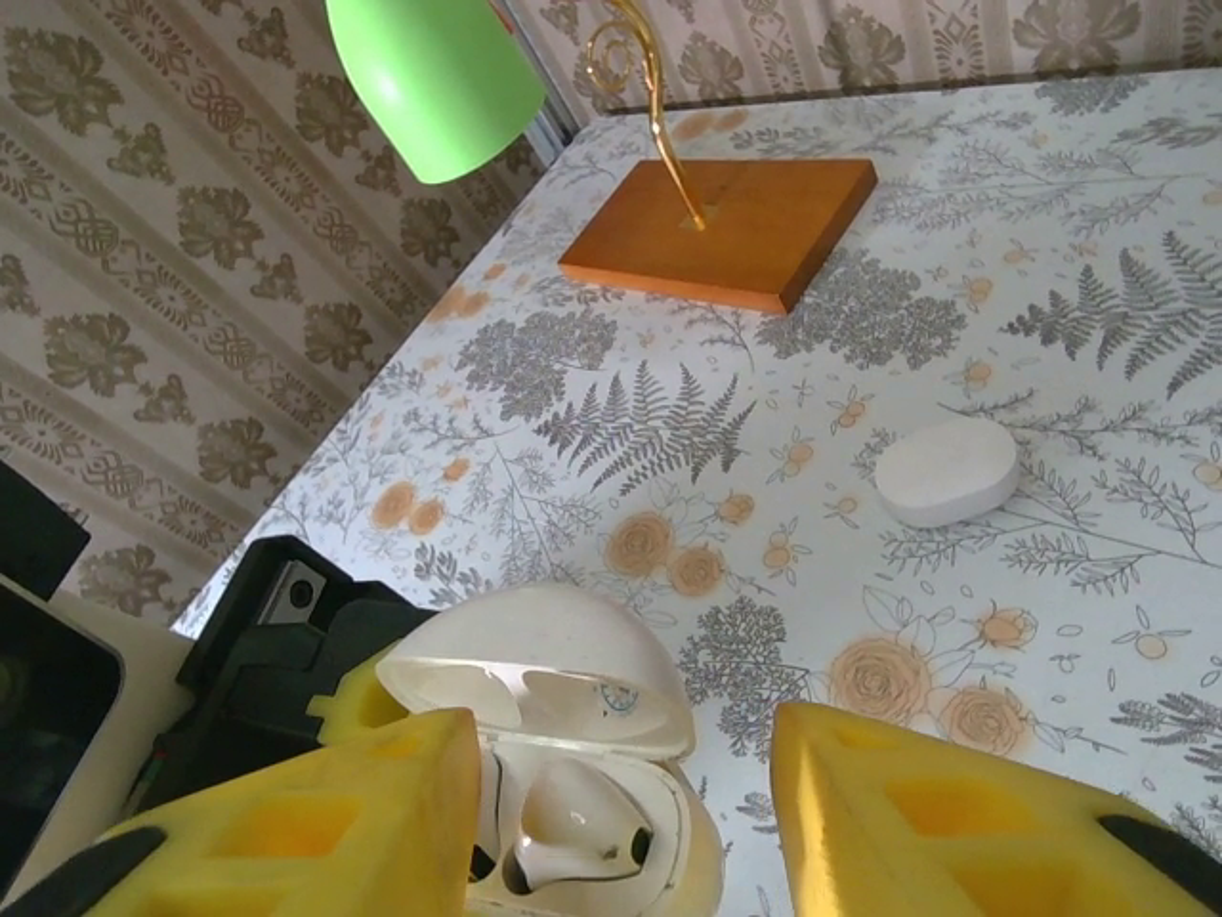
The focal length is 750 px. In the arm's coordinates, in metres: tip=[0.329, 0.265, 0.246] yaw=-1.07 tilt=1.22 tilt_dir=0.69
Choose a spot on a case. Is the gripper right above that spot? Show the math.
Case: at (554, 646)
Going straight down, the gripper lands at: (626, 742)
Offset right in the image ≈ -0.003 m
Offset up in the image ≈ 0.009 m
Image right, in the arm's axes = (cos(yaw), sin(yaw)) = (cos(-1.07), sin(-1.07)) = (0.480, -0.877)
Image up, in the arm's axes = (-sin(yaw), cos(yaw)) = (0.877, 0.480)
Move = offset right × image right + offset up × image up = -0.003 × (0.480, -0.877) + 0.009 × (0.877, 0.480) = (0.006, 0.007) m
New position = tip + move = (0.329, 0.265) + (0.006, 0.007) = (0.335, 0.272) m
Distance to move = √(0.006² + 0.007²) = 0.009 m
Lined up (within 0.02 m)? 0.009 < 0.02, so yes
